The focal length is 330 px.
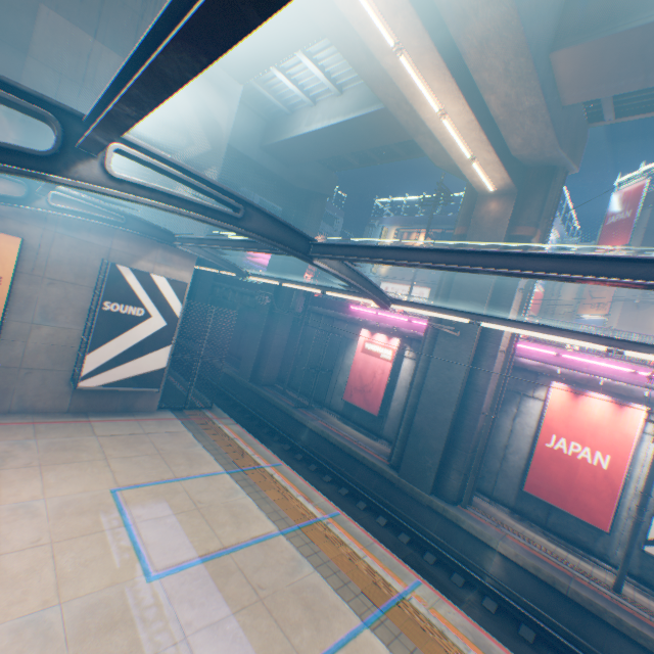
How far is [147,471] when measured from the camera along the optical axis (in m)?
9.48

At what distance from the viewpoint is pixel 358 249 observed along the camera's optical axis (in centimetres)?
553

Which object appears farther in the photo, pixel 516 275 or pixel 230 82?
pixel 230 82

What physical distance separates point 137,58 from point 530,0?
9.41 meters

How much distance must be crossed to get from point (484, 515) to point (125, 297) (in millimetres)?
15525

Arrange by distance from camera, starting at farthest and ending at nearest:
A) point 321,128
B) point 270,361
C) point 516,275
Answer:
point 270,361
point 321,128
point 516,275

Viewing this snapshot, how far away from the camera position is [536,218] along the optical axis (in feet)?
41.1

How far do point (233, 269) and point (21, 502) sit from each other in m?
9.07

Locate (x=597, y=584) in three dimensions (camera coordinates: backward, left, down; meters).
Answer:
(-10.16, -8.40, 7.99)

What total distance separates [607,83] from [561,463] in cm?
1209

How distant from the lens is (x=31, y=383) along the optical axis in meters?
10.7

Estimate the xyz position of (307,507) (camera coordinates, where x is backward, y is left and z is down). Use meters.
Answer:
(-9.95, 0.61, 5.49)

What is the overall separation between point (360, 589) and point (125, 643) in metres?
4.65

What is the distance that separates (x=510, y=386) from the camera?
14125 millimetres

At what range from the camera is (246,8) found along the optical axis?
1.31 metres

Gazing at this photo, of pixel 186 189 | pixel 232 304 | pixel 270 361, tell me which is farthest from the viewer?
pixel 232 304

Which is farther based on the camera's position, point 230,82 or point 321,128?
point 321,128

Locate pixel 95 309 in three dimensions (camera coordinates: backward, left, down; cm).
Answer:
(-1084, 768, -59)

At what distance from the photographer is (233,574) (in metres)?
6.81

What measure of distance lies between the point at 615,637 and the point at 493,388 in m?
7.48

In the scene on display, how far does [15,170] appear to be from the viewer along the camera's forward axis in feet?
11.1

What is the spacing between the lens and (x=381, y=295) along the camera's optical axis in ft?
27.1

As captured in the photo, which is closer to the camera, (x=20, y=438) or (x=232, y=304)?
(x=20, y=438)
